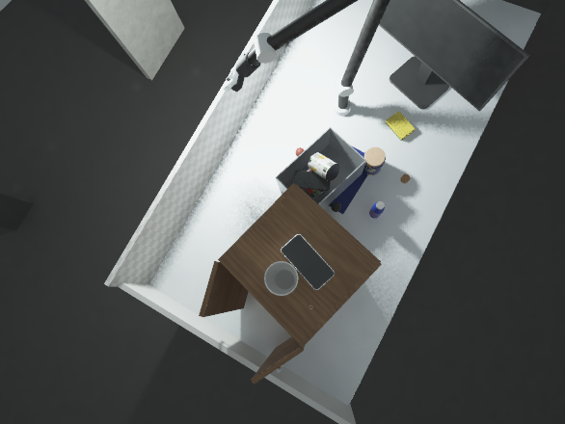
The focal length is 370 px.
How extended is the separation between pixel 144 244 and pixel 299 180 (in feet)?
2.148

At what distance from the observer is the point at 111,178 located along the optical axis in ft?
8.631

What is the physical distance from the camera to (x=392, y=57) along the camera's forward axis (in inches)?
67.61

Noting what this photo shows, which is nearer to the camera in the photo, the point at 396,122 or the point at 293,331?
the point at 293,331

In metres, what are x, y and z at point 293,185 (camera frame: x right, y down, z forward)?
(0.030, -0.074, 1.046)

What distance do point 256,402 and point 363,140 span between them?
1657 mm

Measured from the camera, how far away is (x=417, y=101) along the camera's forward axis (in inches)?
65.01

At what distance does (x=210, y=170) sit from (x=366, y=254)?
0.921 metres

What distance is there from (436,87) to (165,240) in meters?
1.352

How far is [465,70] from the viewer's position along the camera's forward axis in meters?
1.396

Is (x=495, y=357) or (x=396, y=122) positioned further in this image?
(x=495, y=357)

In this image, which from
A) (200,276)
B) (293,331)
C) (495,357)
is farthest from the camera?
(495,357)

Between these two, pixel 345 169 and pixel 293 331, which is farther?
pixel 345 169

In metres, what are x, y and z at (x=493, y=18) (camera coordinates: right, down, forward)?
(0.945, -0.867, 1.710)

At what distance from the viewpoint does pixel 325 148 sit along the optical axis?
165.2 centimetres

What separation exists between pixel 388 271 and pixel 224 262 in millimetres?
780

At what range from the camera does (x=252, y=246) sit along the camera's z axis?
102.2 cm

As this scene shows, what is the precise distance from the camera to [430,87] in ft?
5.444

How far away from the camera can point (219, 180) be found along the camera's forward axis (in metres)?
1.671

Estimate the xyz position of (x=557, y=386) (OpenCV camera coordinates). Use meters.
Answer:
(1.538, 0.980, 2.105)

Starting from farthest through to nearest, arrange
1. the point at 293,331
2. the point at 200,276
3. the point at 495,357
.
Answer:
the point at 495,357
the point at 200,276
the point at 293,331

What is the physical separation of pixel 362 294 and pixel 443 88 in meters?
0.964

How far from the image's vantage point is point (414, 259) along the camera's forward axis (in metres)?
1.521
